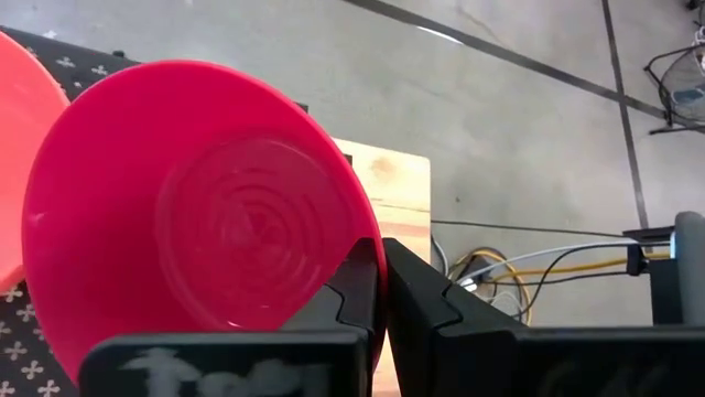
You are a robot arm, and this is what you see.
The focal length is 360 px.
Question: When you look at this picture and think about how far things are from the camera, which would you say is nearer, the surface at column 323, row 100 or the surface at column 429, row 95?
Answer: The surface at column 323, row 100.

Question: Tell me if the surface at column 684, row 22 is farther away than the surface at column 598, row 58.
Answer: Yep.

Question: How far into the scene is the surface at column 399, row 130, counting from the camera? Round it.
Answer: 5 ft.

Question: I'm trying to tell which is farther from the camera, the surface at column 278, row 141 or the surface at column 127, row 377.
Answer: The surface at column 278, row 141.

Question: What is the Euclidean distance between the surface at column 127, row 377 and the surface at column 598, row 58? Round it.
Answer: 9 ft.

